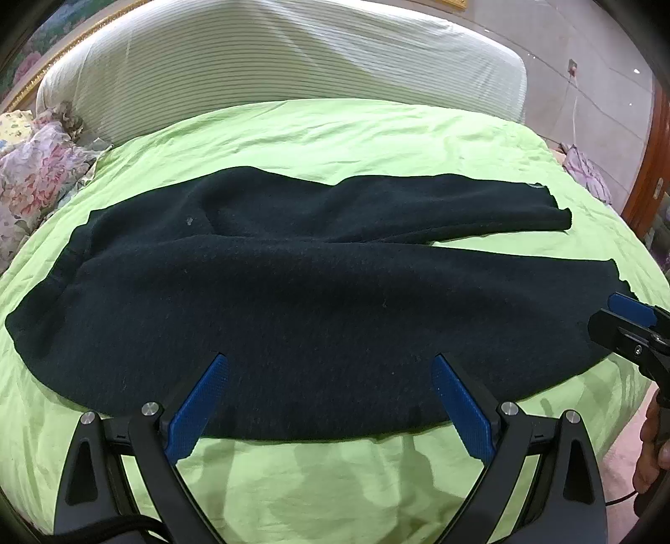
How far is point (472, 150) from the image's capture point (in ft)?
1.289

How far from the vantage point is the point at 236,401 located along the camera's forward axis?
0.150 m

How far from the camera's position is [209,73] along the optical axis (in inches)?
15.80

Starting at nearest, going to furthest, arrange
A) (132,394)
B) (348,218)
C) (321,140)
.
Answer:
(132,394), (348,218), (321,140)

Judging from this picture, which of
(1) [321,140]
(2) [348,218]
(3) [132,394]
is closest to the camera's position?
(3) [132,394]

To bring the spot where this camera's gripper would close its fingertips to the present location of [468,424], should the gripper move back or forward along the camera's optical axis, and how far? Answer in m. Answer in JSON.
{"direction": "back", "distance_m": 0.058}

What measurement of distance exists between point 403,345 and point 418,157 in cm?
35.4

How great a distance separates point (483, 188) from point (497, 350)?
0.237 meters

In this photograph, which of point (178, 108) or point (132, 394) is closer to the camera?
point (132, 394)

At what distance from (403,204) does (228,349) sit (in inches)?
8.95

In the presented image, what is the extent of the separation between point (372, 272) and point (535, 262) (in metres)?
0.189

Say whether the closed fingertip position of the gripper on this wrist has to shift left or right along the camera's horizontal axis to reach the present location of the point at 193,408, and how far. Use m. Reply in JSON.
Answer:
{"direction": "left", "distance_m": 0.049}

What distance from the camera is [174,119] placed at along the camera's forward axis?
0.474 m

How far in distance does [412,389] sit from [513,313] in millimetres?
116

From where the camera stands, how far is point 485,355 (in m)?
0.166

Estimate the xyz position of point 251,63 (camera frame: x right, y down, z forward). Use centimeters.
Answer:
(-17.2, -47.1, 39.7)

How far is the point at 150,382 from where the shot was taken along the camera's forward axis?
14.3cm

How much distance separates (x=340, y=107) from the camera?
0.499 metres

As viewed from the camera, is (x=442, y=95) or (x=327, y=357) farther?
(x=442, y=95)

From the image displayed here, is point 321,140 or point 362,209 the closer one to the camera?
point 362,209

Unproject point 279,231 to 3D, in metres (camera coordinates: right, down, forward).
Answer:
(-0.052, -0.048, 0.255)

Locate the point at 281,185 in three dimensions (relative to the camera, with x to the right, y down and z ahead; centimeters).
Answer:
(-6.2, -11.7, 30.3)

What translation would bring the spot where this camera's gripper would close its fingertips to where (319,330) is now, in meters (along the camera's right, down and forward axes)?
(-0.007, 0.002, 0.047)

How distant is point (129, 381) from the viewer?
0.140 metres

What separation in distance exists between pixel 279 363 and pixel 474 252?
19.1cm

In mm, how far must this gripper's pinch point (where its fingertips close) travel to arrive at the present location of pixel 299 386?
49

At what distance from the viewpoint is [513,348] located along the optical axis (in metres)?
0.167
